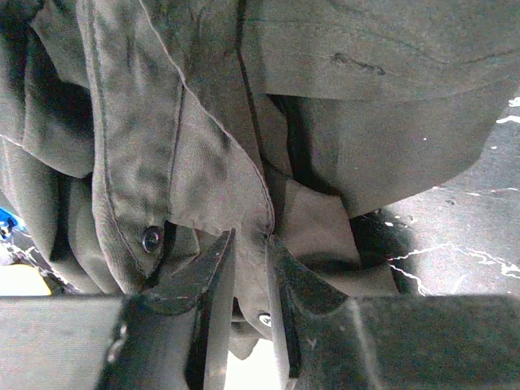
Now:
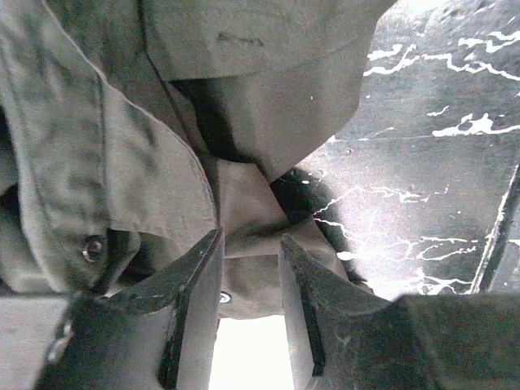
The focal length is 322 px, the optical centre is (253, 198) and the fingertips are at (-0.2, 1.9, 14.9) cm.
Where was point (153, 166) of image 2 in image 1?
[223, 170]
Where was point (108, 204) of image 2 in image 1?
[170, 198]
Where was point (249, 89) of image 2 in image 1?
[353, 117]
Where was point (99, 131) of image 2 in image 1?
[174, 128]
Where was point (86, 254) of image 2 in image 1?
[144, 244]
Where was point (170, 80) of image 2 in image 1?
[268, 92]
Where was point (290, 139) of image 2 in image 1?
[385, 178]
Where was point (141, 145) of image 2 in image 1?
[213, 147]
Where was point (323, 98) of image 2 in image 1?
[439, 141]
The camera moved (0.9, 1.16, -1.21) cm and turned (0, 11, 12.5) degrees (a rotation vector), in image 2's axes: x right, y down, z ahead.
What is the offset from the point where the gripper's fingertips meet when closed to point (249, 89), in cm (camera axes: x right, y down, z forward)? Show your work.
Same point in image 1: (353, 117)
Lens distortion: small
Corrected for the turn = (353, 117) rotated by (0, -11, -12.5) degrees = (270, 107)
Disparity in x = 270 - 249 = 21 px
Pixels from centre = 270 - 253 = 17 px
Depth = (focal length × move right - pixels from centre × move ahead) / disparity = (322 × 0.9 - 17 × (-1.21)) / 21 = (289.8 - (-20.57)) / 21 = 310.37 / 21 = 14.8 cm
Right of the camera = (x - centre x) × depth / focal length = (249 - 253) × 14.8 / 322 = -0.2 cm
Down from the camera = (y - centre y) × depth / focal length = (89 - 198) × 14.8 / 322 = -5.0 cm
Offset = (right, down, depth) - fingertips = (-0.2, -5.0, 14.8) - (-0.2, 1.9, 14.9) = (0.0, -6.9, -0.1) cm
Between the fingers? no
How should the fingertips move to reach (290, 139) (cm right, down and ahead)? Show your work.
Same point in image 1: (385, 178)
Lens distortion: small
Corrected for the turn = (385, 178) rotated by (0, -11, -12.5) degrees = (311, 159)
Disparity in x = 311 - 290 = 21 px
Pixels from centre = 311 - 253 = 58 px
Depth = (focal length × move right - pixels from centre × move ahead) / disparity = (322 × 0.9 - 58 × (-1.21)) / 21 = (289.8 - (-70.18)) / 21 = 359.98 / 21 = 17.1 cm
Right of the camera = (x - centre x) × depth / focal length = (290 - 253) × 17.1 / 322 = 2.0 cm
Down from the camera = (y - centre y) × depth / focal length = (139 - 198) × 17.1 / 322 = -3.1 cm
Offset = (right, down, depth) - fingertips = (2.0, -3.1, 17.1) - (-0.2, 1.9, 14.9) = (2.2, -5.0, 2.2) cm
Between the fingers? no
